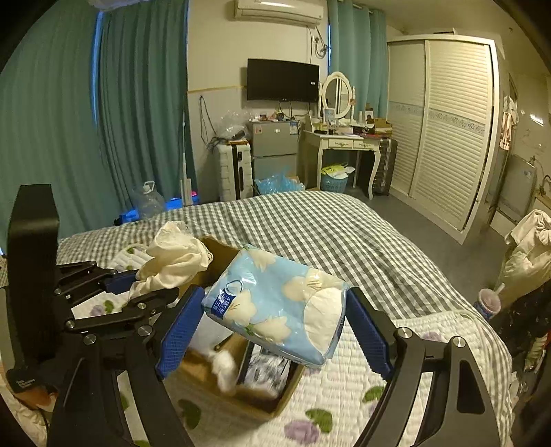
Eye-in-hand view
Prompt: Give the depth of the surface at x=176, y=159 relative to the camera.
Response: Relative to the camera, the surface at x=176, y=159 sits at a depth of 1.849 m.

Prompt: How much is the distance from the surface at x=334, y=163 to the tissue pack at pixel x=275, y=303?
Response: Measured point to point, the surface at x=334, y=163 and the tissue pack at pixel x=275, y=303 are 2.239 m apart.

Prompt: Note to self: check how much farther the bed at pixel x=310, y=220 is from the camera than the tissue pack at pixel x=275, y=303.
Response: The camera's distance to the bed at pixel x=310, y=220 is greater than its distance to the tissue pack at pixel x=275, y=303 by 0.432 m.

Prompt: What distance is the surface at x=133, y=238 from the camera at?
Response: The surface at x=133, y=238 lies at roughly 0.446 m from the camera.

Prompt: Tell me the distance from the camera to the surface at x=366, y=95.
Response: Relative to the camera, the surface at x=366, y=95 sits at a depth of 1.905 m.

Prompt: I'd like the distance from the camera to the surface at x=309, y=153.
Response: Along the camera's viewing axis, the surface at x=309, y=153 is 1.933 m out.

